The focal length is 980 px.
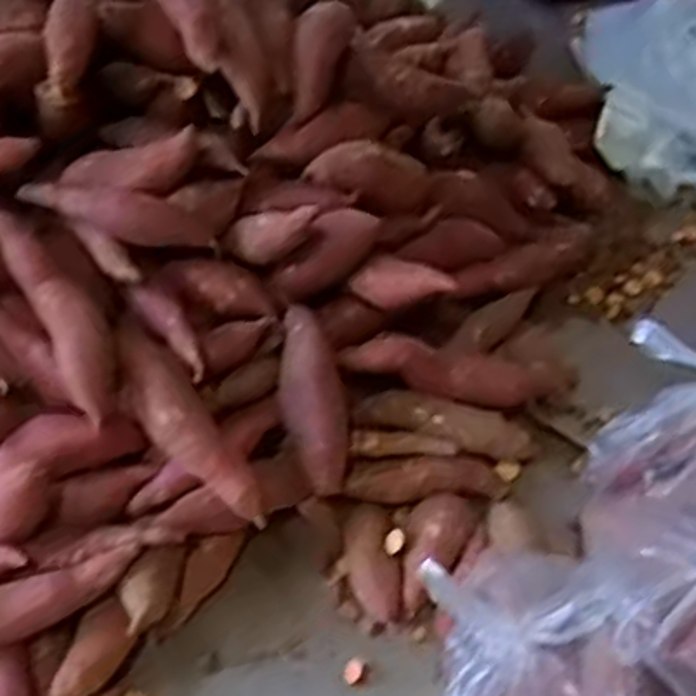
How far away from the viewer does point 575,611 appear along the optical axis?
1.929 feet

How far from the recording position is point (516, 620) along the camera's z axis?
23.51 inches

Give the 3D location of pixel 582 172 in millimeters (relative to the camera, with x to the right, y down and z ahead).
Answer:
(201, -150, 863)

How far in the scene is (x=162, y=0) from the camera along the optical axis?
2.408 feet

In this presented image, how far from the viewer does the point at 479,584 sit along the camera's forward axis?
632mm

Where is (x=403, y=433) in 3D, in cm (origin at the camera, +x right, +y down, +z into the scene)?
(4.1, 6.3, 72.7)

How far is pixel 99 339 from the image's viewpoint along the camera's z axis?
66.2 centimetres

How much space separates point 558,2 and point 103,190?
2.158 ft

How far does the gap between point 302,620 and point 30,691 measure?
0.19 m

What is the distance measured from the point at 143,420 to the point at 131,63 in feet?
0.92

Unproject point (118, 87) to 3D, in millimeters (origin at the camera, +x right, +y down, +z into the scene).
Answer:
(-176, -199, 761)

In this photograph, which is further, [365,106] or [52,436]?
[365,106]

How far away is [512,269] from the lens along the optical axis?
2.669ft

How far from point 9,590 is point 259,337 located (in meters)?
0.24

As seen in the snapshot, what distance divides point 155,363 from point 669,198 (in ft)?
1.75

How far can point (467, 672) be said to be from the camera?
61.8 centimetres

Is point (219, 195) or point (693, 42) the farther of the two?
point (693, 42)

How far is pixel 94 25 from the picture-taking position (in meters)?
0.71

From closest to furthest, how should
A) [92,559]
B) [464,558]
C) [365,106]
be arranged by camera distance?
[92,559]
[464,558]
[365,106]

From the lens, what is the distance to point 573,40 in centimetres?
110.2

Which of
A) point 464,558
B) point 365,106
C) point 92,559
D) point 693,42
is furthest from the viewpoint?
point 693,42

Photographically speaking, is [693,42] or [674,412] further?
[693,42]

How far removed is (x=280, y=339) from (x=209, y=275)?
7.0cm
